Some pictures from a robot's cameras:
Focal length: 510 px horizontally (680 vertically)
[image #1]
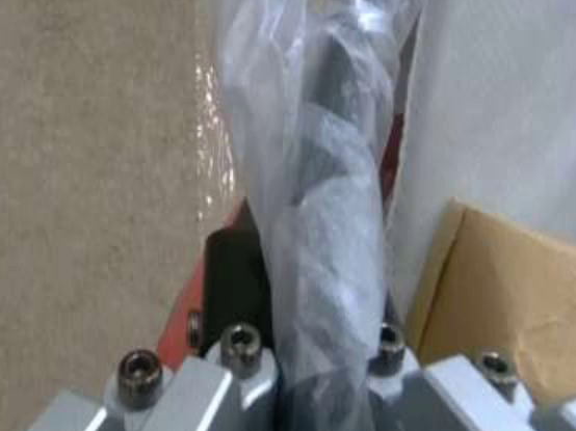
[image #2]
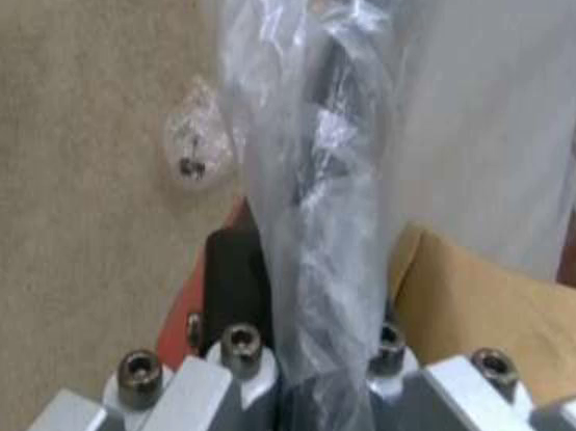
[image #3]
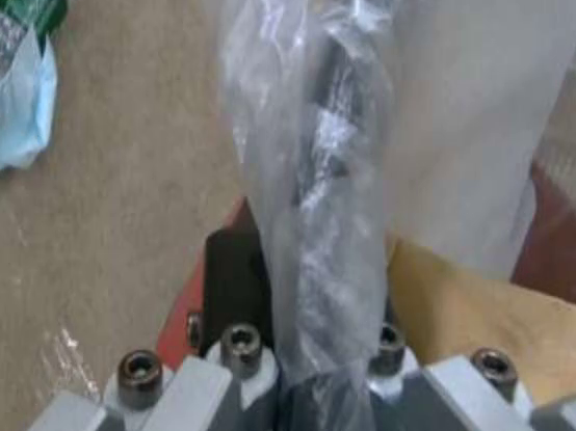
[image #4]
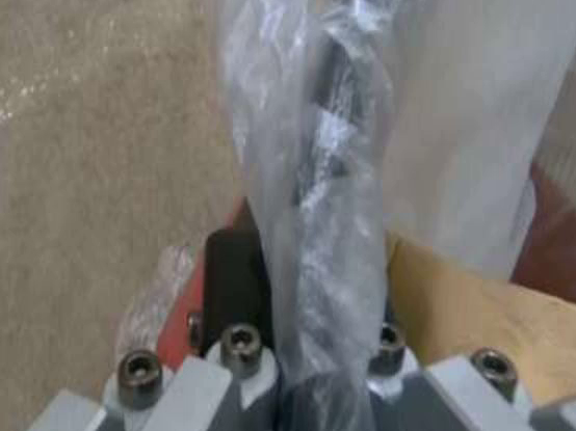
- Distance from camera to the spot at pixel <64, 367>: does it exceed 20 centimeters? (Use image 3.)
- Yes.
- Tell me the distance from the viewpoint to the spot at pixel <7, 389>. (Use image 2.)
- 40.0 centimeters.
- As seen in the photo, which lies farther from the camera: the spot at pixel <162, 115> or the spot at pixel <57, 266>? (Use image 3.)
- The spot at pixel <162, 115>.
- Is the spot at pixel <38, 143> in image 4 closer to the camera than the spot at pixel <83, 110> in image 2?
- Yes.
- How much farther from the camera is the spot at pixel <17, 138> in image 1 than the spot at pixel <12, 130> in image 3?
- 8.4 centimeters.
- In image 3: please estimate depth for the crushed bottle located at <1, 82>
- 36.0 centimeters.
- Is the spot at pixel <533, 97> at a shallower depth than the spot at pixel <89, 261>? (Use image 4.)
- Yes.
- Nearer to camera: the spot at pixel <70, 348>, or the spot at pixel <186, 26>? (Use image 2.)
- The spot at pixel <70, 348>.
